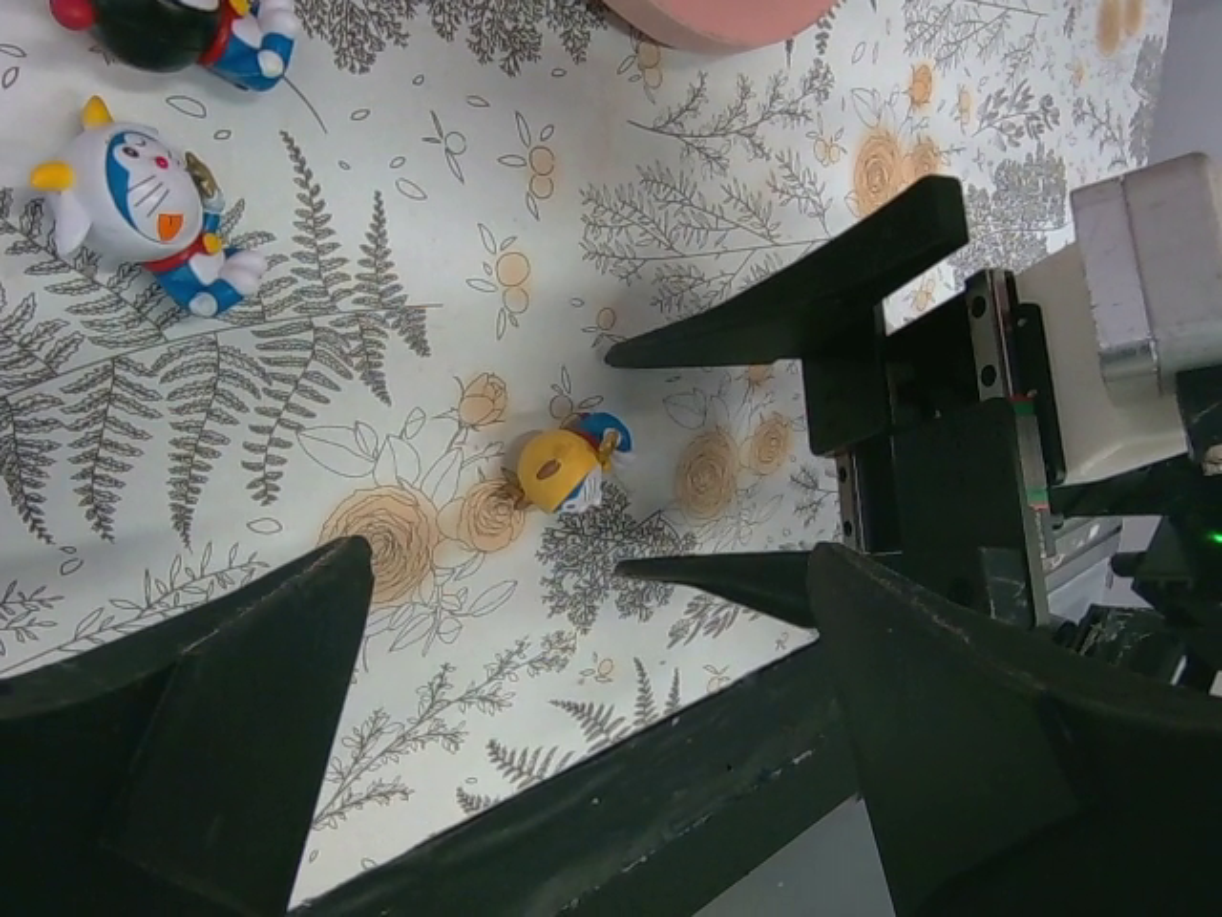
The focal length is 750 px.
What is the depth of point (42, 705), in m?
0.07
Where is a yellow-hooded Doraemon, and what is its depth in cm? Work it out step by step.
Location: (562, 463)
Endpoints: (560, 430), (594, 505)
Span in the image = √((594 − 560)² + (505 − 430)²) = 82 px
Actual span ≈ 2.7 cm
Depth = focal length × actual span / span in the image = 750 × 2.7 / 82 = 24.7 cm
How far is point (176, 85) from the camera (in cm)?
17.8
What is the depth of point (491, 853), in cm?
28.7
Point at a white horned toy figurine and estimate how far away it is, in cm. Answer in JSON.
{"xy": [134, 195], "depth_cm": 15.3}
